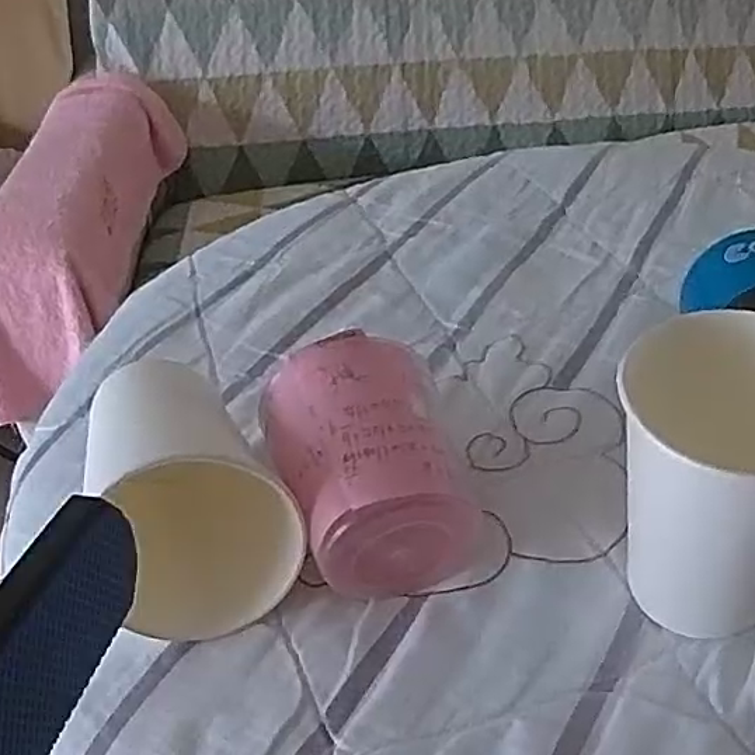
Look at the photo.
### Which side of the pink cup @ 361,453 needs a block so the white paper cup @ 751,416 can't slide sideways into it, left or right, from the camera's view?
right

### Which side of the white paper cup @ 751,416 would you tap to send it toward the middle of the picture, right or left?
right

